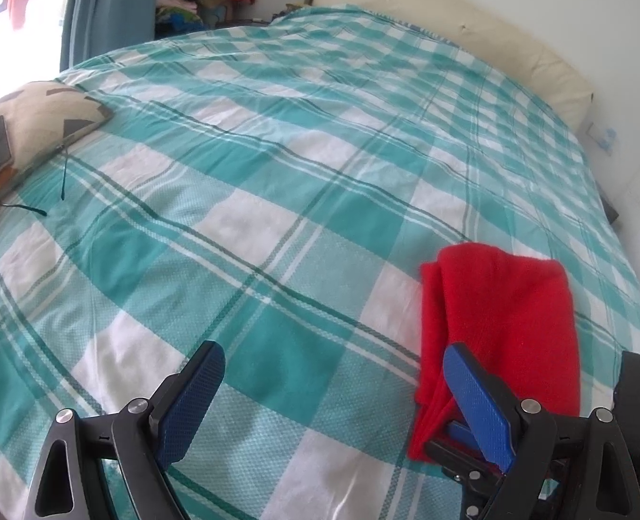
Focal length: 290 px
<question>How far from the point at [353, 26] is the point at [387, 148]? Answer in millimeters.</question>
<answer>approx. 1111mm</answer>
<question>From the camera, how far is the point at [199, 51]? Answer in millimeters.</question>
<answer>approx. 620mm</answer>
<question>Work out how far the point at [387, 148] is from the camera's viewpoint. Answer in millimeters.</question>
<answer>approx. 422mm</answer>
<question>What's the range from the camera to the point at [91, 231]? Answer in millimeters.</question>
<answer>approx. 224mm</answer>
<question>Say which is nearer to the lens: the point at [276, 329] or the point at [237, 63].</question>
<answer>the point at [276, 329]</answer>
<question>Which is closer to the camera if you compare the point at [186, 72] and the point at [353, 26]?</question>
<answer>the point at [186, 72]</answer>
